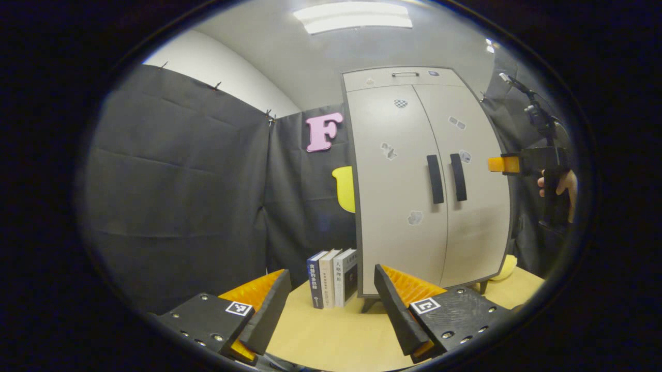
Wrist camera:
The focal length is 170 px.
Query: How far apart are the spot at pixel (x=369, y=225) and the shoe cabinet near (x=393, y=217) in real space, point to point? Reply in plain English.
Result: As the crow flies, the spot at pixel (x=369, y=225) to the shoe cabinet near (x=393, y=217) is 77mm.
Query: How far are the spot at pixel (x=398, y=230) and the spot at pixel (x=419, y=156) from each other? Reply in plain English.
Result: Measured point to point, the spot at pixel (x=398, y=230) and the spot at pixel (x=419, y=156) are 261mm apart.
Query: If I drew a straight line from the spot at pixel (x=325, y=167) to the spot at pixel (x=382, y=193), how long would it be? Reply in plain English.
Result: Between the spot at pixel (x=325, y=167) and the spot at pixel (x=382, y=193), the distance is 764mm.
